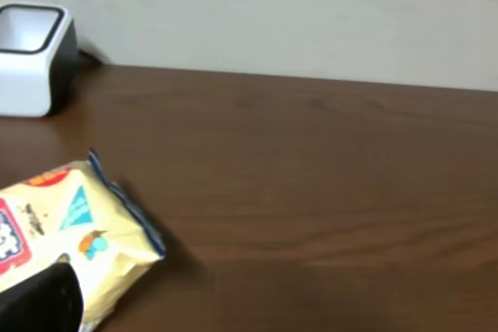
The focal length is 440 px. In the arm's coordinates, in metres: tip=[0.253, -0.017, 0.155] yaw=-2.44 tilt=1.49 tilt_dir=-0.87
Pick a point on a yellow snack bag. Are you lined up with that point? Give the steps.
Yellow snack bag: at (64, 217)
Spot straight below the gripper: below the picture
Gap right in the picture ≈ -0.132 m
Gap up in the picture ≈ 0.141 m
Picture right, in the arm's axes = (cos(yaw), sin(yaw)) = (cos(-2.44), sin(-2.44)) = (-0.764, -0.645)
Picture up, in the arm's axes = (-sin(yaw), cos(yaw)) = (0.645, -0.764)
Move = gap right × picture right + gap up × picture up = -0.132 × (-0.764, -0.645) + 0.141 × (0.645, -0.764) = (0.192, -0.023) m
Target = tip + move = (0.253, -0.017) + (0.192, -0.023) = (0.445, -0.040) m
Length of the move = √(0.192² + (-0.023)²) = 0.193 m
Lined up (within 0.02 m)? 0.193 ≥ 0.02, so no
